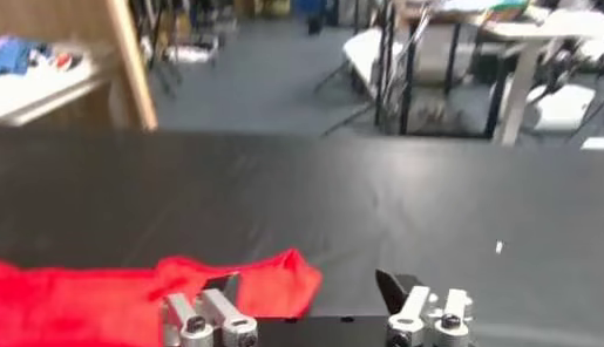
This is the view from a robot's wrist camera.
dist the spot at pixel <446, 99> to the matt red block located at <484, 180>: Not found.
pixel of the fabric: <92, 318>
